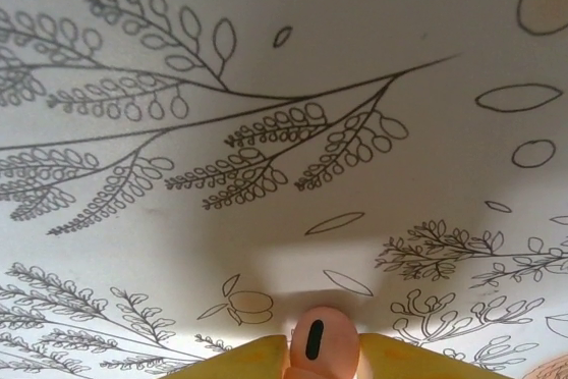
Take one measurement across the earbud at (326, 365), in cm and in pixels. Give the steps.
Real span ~ 1.4 cm
Edges: (289, 357), (355, 372)
Apparent span = sqrt((355 - 289)**2 + (372 - 357)**2) = 68 px
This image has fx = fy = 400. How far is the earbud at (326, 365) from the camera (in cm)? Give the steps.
Depth = focal length * real span / apparent span = 400 * 1.4 / 68 = 8.2 cm
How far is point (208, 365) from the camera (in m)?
0.075
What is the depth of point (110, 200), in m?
0.064
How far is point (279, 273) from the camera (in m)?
0.079
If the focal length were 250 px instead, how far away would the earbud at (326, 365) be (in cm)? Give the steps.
Depth = focal length * real span / apparent span = 250 * 1.4 / 68 = 5.1 cm
